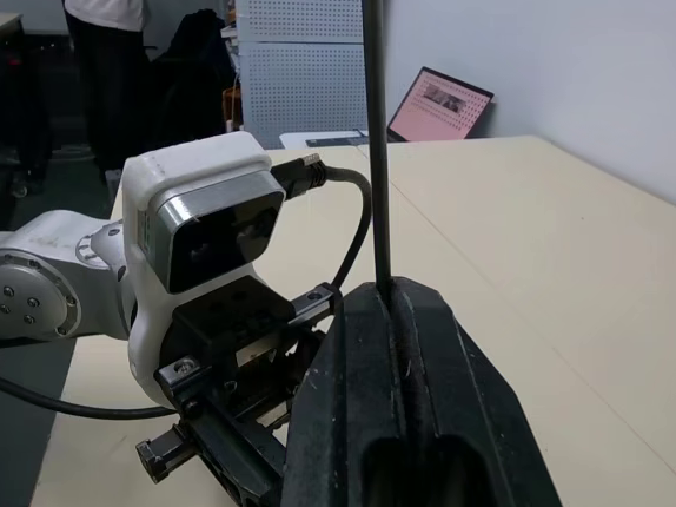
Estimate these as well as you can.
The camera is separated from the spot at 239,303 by 6.5 inches.
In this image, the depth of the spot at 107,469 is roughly 10.6 inches.
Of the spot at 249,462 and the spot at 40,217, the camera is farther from the spot at 40,217.
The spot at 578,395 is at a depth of 13.2 inches.
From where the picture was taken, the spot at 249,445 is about 5.2 inches away.
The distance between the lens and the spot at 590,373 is 14.0 inches.
